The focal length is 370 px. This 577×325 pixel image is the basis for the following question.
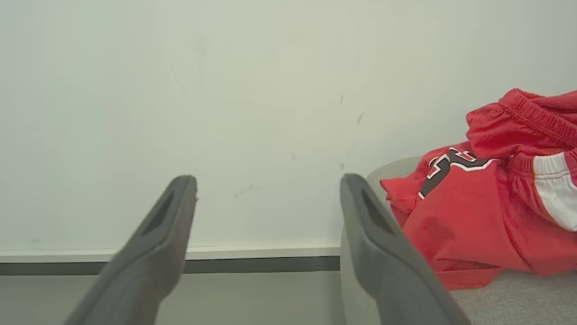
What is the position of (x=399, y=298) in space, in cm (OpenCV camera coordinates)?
(2.2, 2.7, 7.1)

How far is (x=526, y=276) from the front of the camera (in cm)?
28.2

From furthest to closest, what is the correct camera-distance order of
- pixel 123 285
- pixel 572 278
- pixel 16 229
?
pixel 16 229
pixel 572 278
pixel 123 285

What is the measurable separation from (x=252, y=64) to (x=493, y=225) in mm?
446

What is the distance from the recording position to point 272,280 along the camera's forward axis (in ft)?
2.481

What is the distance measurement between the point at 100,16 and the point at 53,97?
0.177 meters

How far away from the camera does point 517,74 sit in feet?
1.945

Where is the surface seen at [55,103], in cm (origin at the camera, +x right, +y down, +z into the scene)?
(-42.1, -10.6, 63.8)

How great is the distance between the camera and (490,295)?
0.279 m

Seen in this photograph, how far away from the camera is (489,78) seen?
0.599m

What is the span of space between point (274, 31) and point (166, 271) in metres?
0.549

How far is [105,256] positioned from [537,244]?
0.777 m

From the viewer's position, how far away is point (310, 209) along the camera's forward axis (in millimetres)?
711

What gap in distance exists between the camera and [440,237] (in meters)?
0.288

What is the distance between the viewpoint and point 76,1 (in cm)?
56.9

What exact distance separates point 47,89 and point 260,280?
1.798 ft

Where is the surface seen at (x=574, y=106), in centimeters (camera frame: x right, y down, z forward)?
(22.3, -4.3, 28.0)

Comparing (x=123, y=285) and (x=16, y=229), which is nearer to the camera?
(x=123, y=285)

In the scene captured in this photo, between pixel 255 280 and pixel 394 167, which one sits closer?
pixel 394 167

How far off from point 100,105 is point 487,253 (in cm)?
63.3

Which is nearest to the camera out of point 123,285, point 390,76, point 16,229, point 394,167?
point 123,285

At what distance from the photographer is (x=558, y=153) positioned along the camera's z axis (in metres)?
0.274

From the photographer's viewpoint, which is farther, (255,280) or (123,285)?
(255,280)
